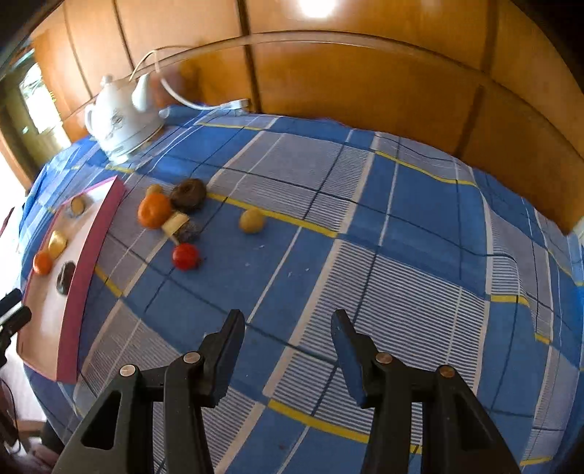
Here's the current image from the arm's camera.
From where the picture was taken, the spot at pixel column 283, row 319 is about 0.173 m away.
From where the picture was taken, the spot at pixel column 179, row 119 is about 0.410 m away.
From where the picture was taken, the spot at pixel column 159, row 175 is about 0.283 m away.
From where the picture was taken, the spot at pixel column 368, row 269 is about 0.189 m away.
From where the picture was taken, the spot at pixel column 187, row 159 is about 0.297 m away.
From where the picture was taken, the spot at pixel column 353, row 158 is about 0.267 m away.
